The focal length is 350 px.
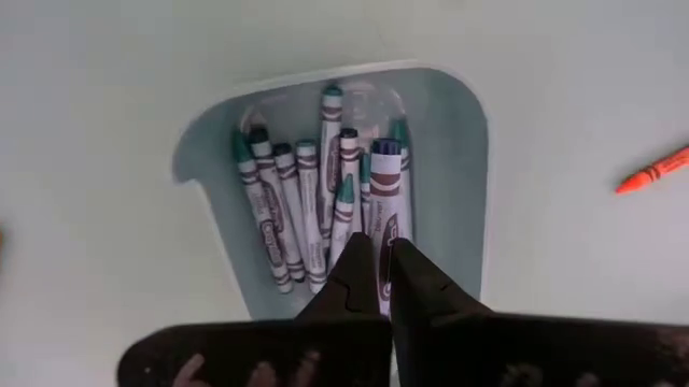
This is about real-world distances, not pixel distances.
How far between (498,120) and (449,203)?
0.149 feet

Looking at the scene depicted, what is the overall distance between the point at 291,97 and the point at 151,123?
5.7 centimetres

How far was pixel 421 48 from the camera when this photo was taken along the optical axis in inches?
5.72

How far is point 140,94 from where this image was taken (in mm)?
133

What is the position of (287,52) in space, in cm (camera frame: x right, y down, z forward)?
(-2.4, -5.6, 13.8)

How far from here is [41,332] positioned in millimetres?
163

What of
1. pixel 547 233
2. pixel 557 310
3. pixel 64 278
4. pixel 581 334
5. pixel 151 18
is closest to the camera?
pixel 581 334

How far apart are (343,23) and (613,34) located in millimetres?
125

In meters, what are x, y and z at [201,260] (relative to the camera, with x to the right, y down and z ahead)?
(-0.070, 0.032, 0.164)

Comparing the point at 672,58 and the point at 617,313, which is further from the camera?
the point at 617,313

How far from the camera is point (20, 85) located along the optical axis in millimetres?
125

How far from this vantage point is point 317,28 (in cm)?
13.6

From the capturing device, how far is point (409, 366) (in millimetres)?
73

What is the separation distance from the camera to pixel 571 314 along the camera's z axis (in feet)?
0.727

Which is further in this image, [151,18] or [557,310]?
[557,310]

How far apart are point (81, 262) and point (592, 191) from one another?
0.258 m

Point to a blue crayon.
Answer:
[387, 216]

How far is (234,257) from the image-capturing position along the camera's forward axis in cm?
16.1
